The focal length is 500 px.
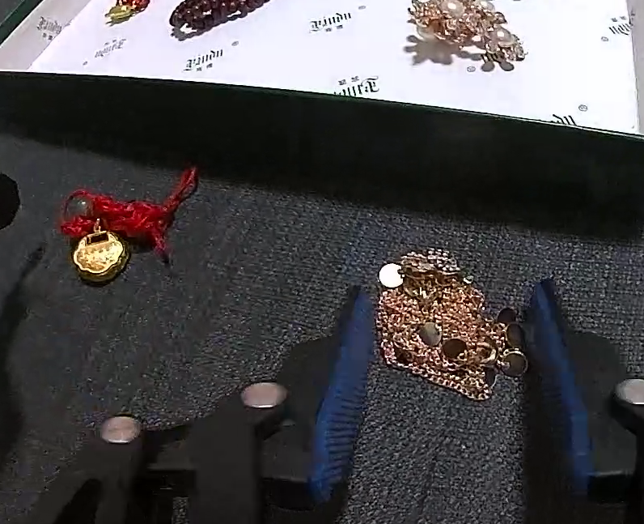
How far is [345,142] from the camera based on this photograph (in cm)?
13.9

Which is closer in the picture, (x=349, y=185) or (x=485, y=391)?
(x=485, y=391)

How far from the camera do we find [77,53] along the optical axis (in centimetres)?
24.1

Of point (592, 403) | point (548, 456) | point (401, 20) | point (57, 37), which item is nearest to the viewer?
point (592, 403)

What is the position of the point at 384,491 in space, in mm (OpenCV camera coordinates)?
(12, 56, 111)

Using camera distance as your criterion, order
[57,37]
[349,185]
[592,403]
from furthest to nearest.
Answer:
[57,37] > [349,185] > [592,403]

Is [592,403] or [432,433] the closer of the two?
[592,403]

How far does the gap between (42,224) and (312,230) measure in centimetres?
11.9

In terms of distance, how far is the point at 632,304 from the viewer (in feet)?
0.375

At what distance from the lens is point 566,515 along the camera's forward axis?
0.096m

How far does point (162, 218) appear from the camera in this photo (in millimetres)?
161

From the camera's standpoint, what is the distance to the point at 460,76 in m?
0.165

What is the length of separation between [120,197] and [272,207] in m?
0.065

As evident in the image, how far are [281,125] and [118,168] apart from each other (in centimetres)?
8.3

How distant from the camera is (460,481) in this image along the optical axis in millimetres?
107

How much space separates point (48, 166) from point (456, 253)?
0.590ft

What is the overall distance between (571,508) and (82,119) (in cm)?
21.8

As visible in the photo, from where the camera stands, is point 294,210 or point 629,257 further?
point 294,210

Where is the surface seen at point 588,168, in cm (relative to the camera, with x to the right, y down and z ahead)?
(6.7, -2.3, 11.1)

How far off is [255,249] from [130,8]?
0.186 m

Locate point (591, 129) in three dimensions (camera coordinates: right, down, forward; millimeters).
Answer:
(62, -30, 100)

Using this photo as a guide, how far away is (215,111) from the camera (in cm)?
14.7

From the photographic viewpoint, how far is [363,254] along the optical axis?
142mm
